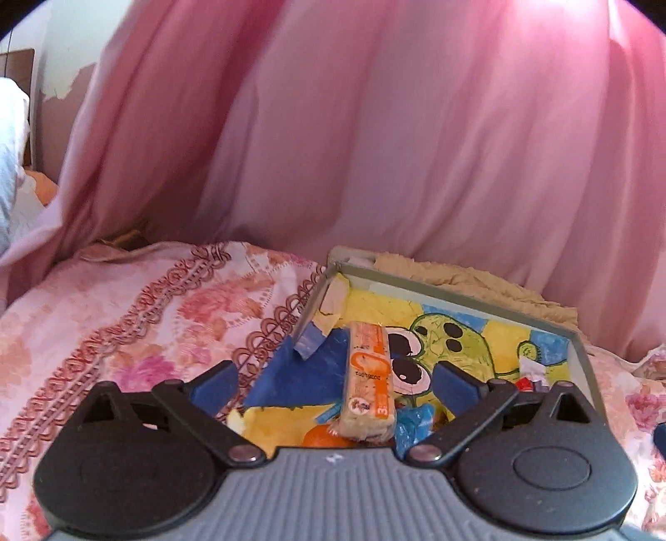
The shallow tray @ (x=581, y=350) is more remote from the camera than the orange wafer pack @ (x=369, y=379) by 3.5 inches.
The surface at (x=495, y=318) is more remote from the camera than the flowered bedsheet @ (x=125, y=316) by 1.9 inches.
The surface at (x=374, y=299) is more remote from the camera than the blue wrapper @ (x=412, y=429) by 6.1 inches.
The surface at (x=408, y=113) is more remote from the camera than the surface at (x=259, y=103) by 2.6 inches.
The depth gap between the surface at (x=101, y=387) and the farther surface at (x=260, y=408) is 5.2 inches.
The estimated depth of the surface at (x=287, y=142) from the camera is 15.1 inches.
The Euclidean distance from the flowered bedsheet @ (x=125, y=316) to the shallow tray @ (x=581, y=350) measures 23.1 inches.
